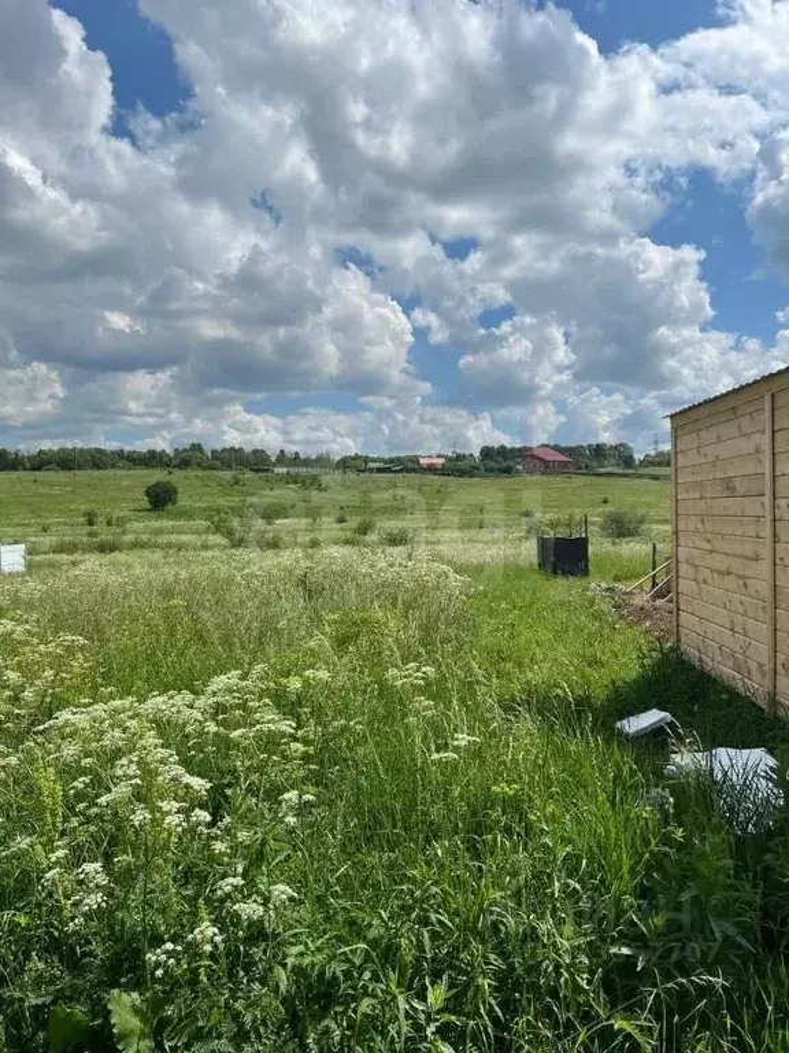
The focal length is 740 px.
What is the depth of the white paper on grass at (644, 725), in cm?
509.4
